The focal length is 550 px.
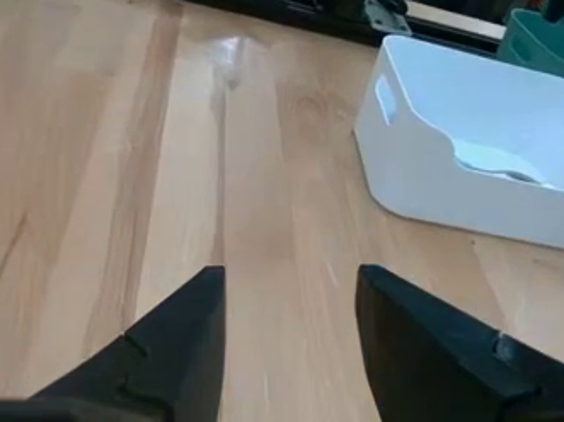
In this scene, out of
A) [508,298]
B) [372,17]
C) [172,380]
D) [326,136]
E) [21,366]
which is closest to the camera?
[172,380]

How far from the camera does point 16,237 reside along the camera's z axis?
29.3 cm

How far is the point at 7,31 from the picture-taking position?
43.3 centimetres

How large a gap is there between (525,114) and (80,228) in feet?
1.274

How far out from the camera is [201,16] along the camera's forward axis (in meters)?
0.558

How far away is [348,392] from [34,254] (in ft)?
0.599

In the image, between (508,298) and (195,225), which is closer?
(195,225)

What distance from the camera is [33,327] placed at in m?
0.260

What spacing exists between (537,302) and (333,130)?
203 millimetres

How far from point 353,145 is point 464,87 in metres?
0.108

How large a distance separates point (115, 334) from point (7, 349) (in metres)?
0.050

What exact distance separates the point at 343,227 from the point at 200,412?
316mm

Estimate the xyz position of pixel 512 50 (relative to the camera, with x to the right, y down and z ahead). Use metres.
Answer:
(0.243, -0.172, 0.596)

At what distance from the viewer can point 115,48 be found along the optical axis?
1.520 feet

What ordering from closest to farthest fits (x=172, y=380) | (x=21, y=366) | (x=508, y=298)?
(x=172, y=380), (x=21, y=366), (x=508, y=298)

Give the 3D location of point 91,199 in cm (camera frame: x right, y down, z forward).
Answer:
(-11.8, -0.7, 33.0)

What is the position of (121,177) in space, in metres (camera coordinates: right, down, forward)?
(-0.106, -0.022, 0.353)

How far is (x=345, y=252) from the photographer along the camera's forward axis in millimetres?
368

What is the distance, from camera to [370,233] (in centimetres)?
39.1

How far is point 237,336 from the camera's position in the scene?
0.296 m

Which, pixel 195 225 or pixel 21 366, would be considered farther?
pixel 195 225

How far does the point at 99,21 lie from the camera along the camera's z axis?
0.489m

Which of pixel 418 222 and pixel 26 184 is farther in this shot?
pixel 418 222
